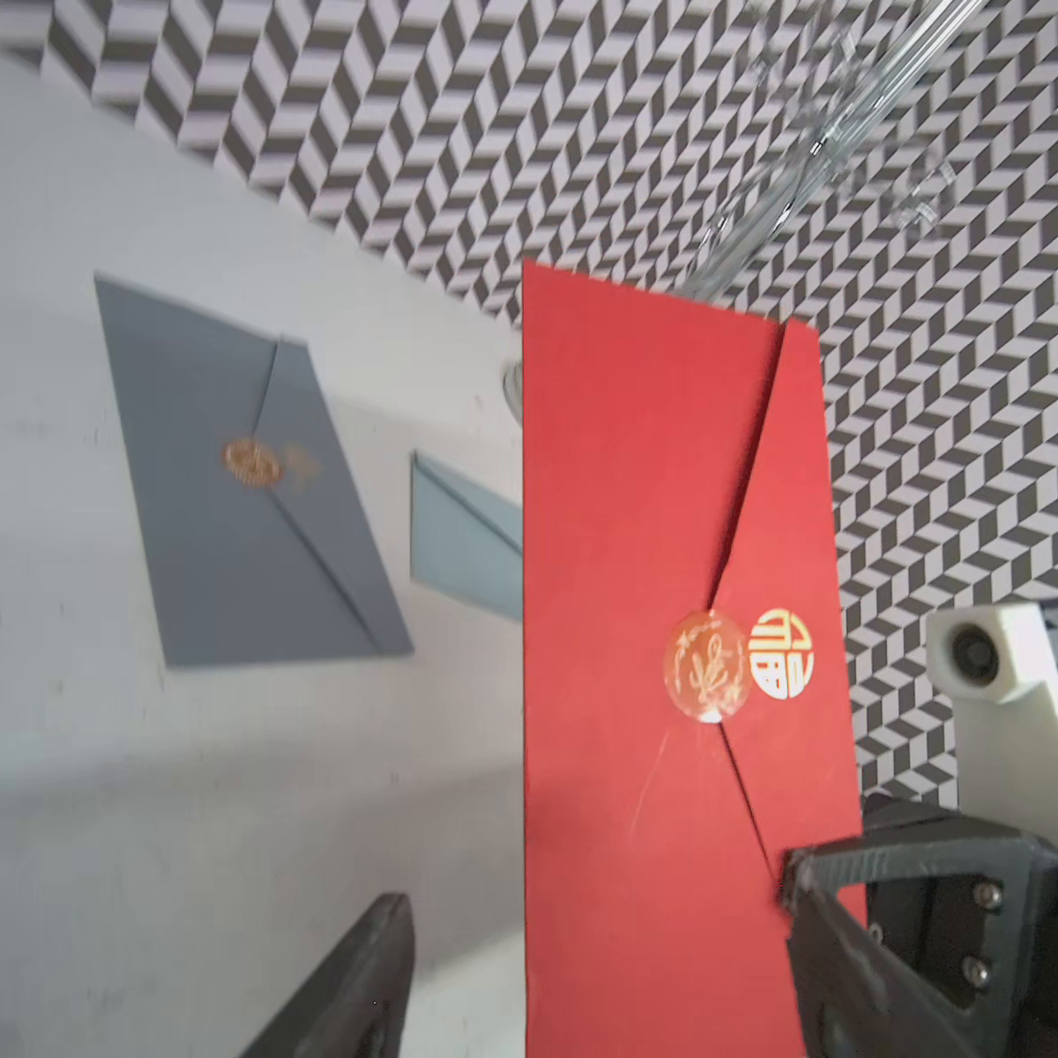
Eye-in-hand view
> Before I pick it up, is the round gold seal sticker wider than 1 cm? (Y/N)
Y.
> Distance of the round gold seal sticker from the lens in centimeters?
17.3 cm.
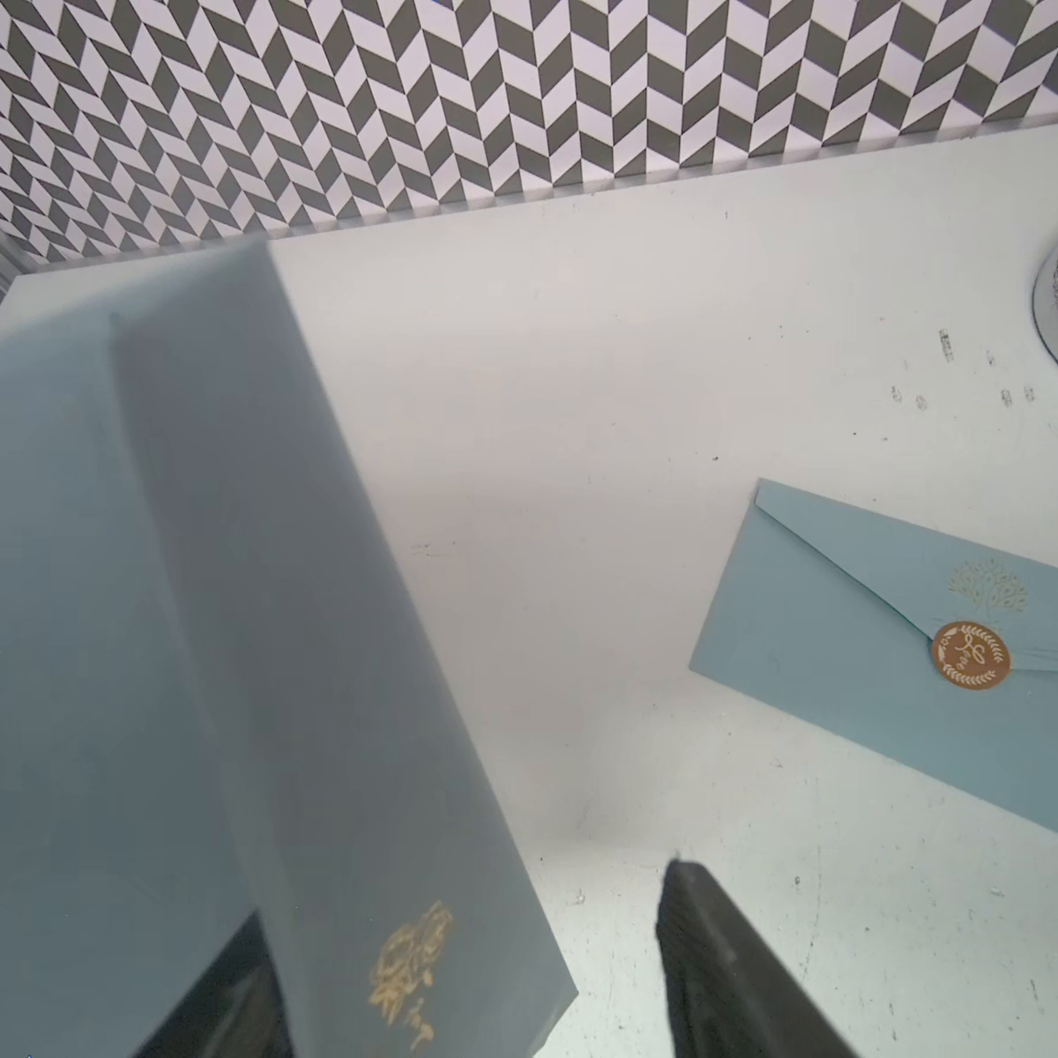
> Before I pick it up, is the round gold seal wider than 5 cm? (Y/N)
N.
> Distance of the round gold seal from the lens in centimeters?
26.7 cm.
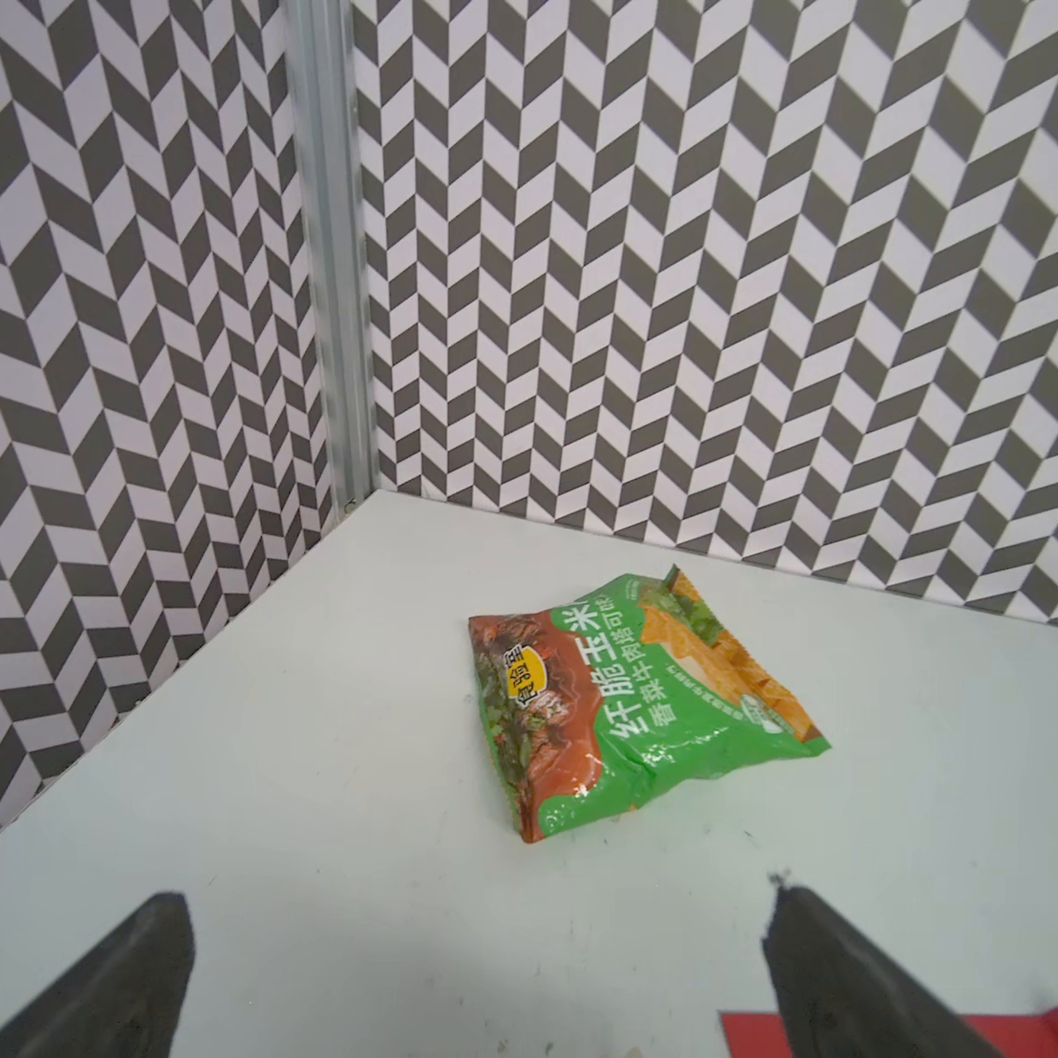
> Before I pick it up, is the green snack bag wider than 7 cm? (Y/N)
Y.
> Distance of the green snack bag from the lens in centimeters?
26.5 cm.
